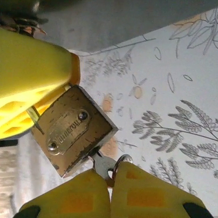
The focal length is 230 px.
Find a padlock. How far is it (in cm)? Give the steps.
Position in the image: (71, 131)
Edges: (44, 153), (97, 106)
Span in the image = √((97 - 44)² + (153 - 106)²) = 71 px
True span ≈ 2.9 cm
Distance = focal length × true span / span in the image = 230 × 2.9 / 71 = 9.4 cm
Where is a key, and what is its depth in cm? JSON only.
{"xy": [104, 165], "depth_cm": 8.8}
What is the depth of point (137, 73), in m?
0.177
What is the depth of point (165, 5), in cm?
11.6
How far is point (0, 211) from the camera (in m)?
0.750
